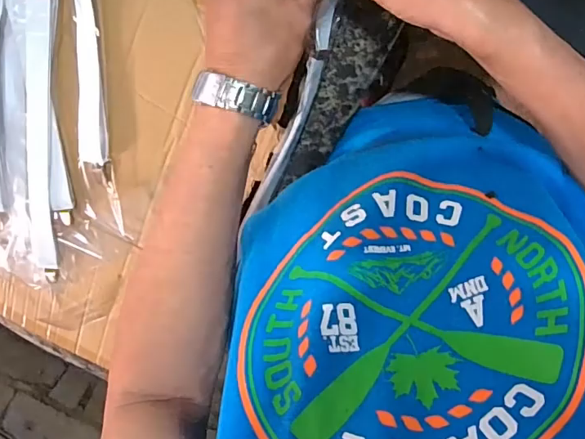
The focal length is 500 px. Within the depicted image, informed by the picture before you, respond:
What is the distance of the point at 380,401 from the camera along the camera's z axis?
21.7 cm

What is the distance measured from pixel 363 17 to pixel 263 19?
162 mm

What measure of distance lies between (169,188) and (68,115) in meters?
0.209

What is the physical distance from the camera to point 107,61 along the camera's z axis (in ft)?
1.432

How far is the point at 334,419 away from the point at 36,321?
0.522 meters

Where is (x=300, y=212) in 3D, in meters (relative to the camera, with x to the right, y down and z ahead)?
(0.005, -0.005, 0.330)

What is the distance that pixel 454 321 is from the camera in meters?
0.242

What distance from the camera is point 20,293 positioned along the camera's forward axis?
57.4 cm

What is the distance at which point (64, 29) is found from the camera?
16.71 inches

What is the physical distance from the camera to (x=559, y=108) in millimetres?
281

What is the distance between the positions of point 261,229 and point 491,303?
0.554 ft

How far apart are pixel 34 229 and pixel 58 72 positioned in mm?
178

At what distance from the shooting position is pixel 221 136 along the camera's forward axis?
1.039ft

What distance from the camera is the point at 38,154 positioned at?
18.46 inches

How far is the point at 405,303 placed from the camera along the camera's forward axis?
0.257 metres

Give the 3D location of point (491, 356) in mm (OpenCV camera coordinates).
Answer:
(93, 66, 217)

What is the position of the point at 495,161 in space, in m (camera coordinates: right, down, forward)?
(0.133, -0.037, 0.309)
